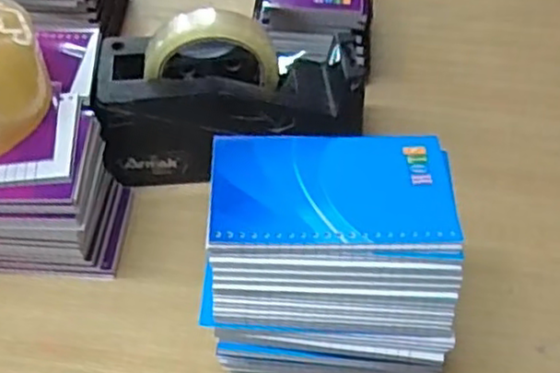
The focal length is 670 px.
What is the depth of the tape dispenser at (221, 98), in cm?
50.9
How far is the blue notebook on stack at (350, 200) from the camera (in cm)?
37.1
